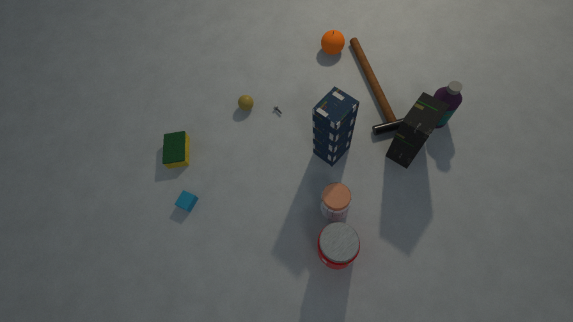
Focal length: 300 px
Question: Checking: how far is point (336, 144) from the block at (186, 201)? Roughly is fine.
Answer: approximately 16 in

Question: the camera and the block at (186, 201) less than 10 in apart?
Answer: no

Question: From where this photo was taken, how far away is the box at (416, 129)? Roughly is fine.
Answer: approximately 24 in

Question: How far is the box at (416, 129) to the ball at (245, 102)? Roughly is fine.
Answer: approximately 18 in

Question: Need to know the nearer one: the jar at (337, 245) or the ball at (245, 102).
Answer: the jar

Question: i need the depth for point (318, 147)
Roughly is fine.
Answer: approximately 30 in

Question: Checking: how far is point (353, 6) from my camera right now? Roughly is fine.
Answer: approximately 40 in

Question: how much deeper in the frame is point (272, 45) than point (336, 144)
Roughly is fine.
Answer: approximately 12 in

